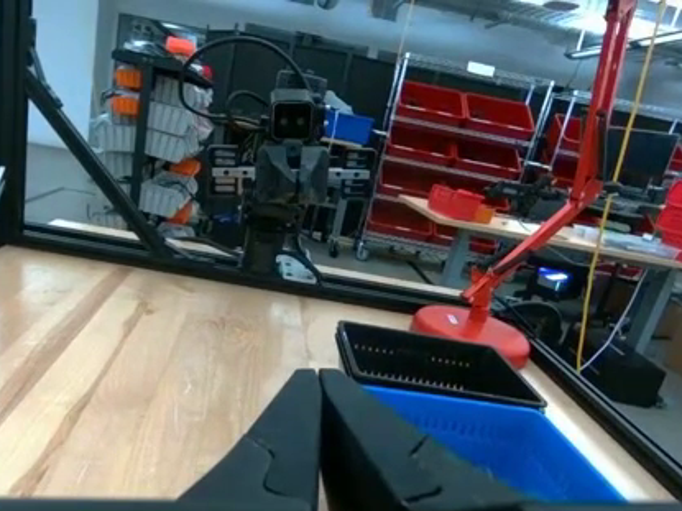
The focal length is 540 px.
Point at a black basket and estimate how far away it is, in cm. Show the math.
Pixel: (401, 360)
Opposite edges: (338, 350), (522, 378)
Apparent span = √((522 − 338)² + (378 − 350)²) = 186 px
Actual span ≈ 16.0 cm
Distance from the camera = focal length × actual span / apparent span = 540 × 16.0 / 186 = 46.5 cm
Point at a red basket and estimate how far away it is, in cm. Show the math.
Pixel: (497, 115)
Opposite edges: (467, 111), (532, 123)
Apparent span = √((532 − 467)² + (123 − 111)²) = 66 px
Actual span ≈ 45.6 cm
Distance from the camera = focal length × actual span / apparent span = 540 × 45.6 / 66 = 373.1 cm
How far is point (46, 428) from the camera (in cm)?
37.8
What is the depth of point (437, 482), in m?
0.061
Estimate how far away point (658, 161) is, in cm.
347.3
